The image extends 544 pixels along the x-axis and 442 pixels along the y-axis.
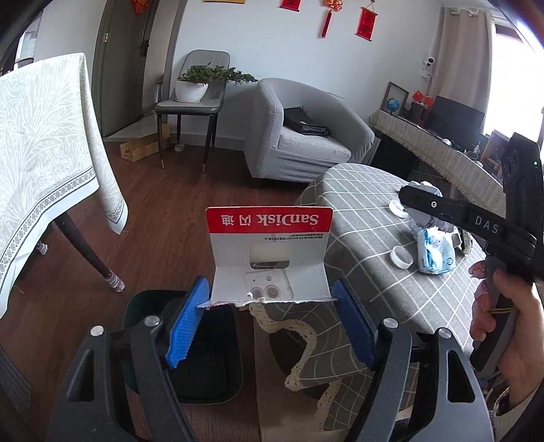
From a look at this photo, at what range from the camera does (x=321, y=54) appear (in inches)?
46.01

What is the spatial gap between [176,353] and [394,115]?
2.03 m

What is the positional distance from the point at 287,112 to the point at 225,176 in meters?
0.61

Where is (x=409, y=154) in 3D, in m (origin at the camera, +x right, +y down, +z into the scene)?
(1.206, -0.617, 1.447)

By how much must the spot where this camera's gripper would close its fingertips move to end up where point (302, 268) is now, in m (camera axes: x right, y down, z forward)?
(0.021, -0.006, 0.004)

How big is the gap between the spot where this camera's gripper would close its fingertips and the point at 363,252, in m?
0.13

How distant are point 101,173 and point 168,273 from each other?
47.4 cm

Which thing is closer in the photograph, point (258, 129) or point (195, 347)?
point (195, 347)

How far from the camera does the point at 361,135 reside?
43.14 inches

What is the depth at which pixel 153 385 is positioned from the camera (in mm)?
41

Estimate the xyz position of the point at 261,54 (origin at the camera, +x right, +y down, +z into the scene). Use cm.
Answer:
(-6.4, -126.0, 116.2)

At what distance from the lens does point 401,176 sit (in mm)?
1590

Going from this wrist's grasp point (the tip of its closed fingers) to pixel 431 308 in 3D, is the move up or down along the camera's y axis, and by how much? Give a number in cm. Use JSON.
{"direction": "down", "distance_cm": 5.8}

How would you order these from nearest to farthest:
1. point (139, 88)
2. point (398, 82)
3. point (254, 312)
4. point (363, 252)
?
point (363, 252) < point (254, 312) < point (398, 82) < point (139, 88)

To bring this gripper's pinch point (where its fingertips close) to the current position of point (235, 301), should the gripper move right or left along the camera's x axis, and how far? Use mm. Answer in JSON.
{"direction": "left", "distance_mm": 20}

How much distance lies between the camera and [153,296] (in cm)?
36.4

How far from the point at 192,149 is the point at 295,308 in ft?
5.24

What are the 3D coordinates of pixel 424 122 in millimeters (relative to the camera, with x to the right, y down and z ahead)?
(1381, -918, 1326)

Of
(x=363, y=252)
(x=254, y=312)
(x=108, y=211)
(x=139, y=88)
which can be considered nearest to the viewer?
(x=363, y=252)

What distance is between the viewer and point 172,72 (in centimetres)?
116.7

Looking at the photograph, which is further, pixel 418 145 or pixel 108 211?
pixel 418 145

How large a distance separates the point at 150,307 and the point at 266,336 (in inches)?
15.00

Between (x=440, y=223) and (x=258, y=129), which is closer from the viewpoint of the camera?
(x=440, y=223)

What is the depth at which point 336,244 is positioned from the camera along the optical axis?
0.23 meters

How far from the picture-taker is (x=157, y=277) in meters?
0.67

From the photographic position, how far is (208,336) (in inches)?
20.52

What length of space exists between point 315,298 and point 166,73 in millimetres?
1822
